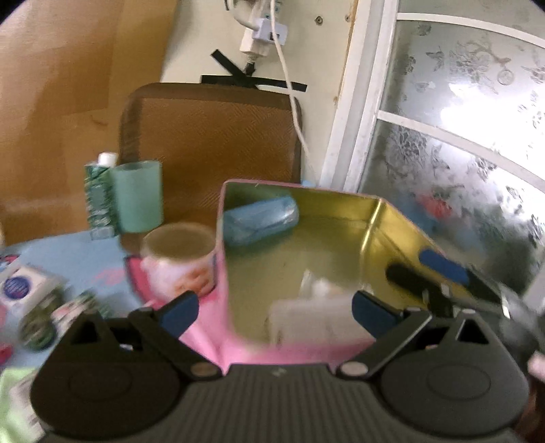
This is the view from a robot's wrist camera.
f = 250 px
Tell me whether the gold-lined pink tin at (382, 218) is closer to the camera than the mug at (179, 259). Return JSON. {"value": false}
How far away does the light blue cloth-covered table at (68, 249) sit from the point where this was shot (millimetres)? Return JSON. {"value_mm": 282}
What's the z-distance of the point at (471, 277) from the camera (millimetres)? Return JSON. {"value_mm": 183}
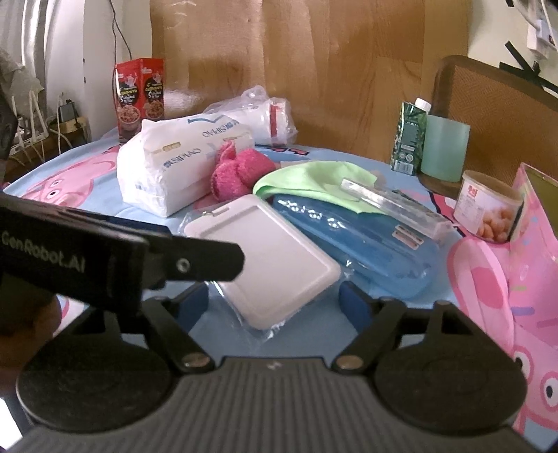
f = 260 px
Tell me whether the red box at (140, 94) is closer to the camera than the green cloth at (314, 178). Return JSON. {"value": false}
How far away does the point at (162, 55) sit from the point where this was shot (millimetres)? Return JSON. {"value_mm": 543}
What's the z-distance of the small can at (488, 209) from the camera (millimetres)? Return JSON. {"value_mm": 198}
